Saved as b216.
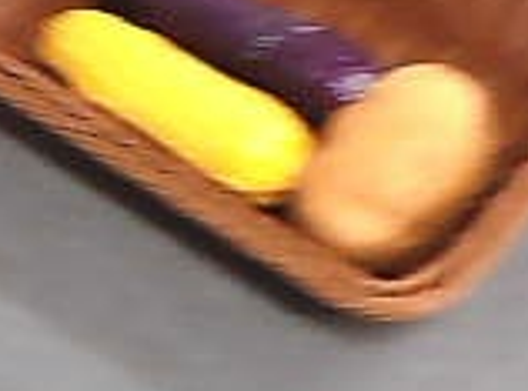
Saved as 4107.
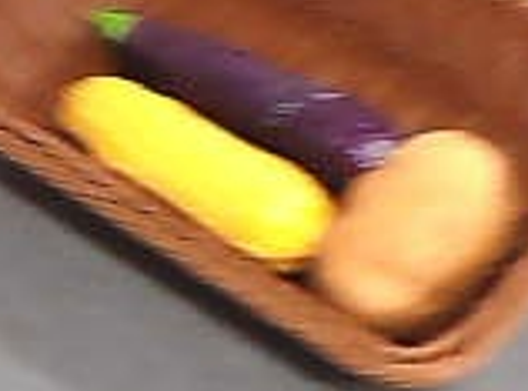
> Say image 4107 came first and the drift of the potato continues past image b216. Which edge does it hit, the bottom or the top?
the top
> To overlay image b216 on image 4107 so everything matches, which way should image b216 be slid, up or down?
down
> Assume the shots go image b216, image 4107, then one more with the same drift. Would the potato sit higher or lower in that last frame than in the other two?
lower
